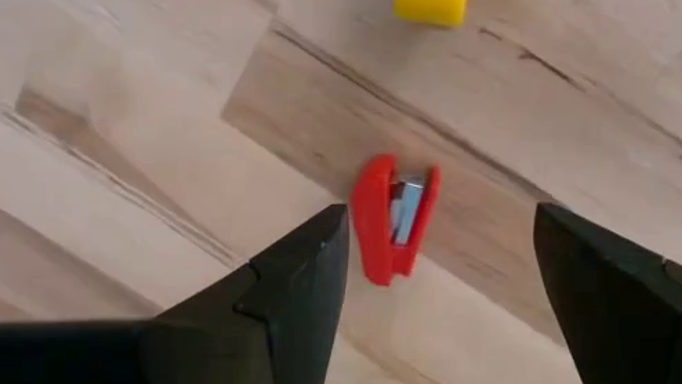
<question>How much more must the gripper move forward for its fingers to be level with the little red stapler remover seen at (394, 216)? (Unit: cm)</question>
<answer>2.5 centimetres</answer>
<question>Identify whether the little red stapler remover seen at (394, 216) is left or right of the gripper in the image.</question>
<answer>left</answer>
